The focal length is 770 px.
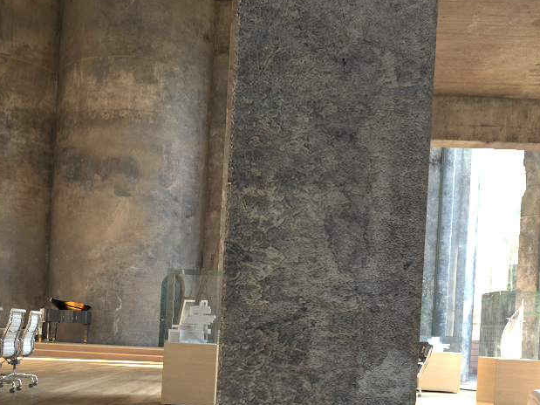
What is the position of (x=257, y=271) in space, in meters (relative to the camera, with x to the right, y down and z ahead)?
(-0.03, 0.15, 1.73)

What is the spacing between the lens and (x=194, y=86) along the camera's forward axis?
81.2 feet

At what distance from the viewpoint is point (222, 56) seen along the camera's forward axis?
25951mm

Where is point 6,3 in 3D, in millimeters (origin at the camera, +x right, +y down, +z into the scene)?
(-8075, -6000, 24381)

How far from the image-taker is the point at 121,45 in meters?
23.9

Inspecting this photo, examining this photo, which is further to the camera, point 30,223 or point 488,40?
point 30,223

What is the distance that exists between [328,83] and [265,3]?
9.0 inches

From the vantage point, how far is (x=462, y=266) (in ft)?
92.6

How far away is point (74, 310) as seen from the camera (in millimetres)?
21936

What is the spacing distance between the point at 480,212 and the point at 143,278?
21.8 meters

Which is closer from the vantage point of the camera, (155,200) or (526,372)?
(526,372)

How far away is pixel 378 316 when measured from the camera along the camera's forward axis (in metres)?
1.71

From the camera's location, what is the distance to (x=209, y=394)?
825 cm

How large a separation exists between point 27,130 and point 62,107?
1.31 meters

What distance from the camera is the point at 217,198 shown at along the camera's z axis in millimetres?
25162

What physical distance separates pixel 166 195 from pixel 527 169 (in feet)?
39.7

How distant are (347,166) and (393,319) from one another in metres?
0.36

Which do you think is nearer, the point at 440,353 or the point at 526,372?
the point at 526,372

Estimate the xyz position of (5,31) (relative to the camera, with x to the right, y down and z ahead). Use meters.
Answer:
(-8.10, -5.16, 24.23)

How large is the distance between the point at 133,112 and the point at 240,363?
73.7 ft

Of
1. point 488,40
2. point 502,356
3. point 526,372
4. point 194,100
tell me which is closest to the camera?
point 488,40

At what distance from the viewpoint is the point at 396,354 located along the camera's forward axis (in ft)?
5.58

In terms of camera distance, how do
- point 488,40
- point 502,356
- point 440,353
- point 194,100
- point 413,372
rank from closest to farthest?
1. point 413,372
2. point 488,40
3. point 440,353
4. point 194,100
5. point 502,356
